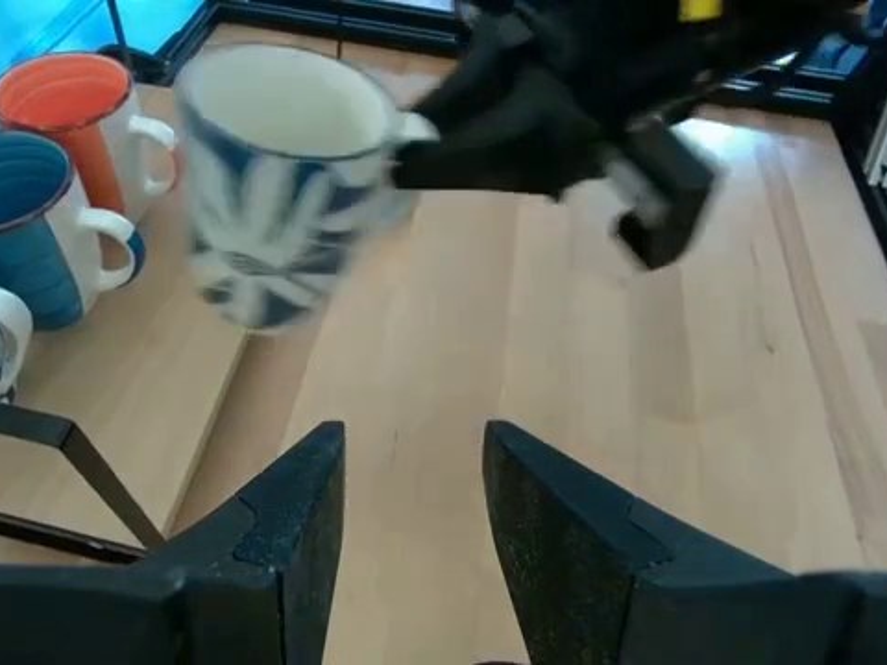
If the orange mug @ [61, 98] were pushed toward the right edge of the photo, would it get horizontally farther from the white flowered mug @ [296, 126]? No.
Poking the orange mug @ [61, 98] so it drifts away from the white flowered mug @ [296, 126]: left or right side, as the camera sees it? Right.
